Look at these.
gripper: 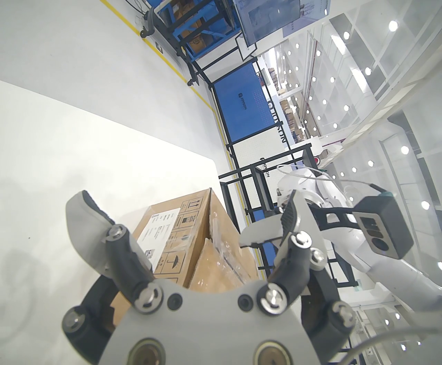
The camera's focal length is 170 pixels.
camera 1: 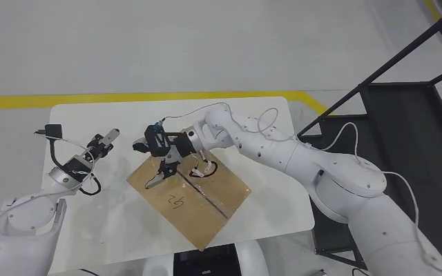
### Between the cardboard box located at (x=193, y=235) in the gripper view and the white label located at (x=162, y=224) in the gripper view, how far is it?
about 8.7 centimeters

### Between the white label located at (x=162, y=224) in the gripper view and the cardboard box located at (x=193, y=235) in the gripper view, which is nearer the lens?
the cardboard box

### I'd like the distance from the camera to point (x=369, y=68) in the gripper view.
about 300.5 centimeters

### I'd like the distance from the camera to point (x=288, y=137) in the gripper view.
about 294.8 centimeters

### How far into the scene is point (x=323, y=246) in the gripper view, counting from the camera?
about 8.6 centimeters

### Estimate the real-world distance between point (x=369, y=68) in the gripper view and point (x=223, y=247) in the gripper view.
about 484.5 centimeters

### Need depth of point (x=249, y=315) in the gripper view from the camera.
about 5.3 centimeters

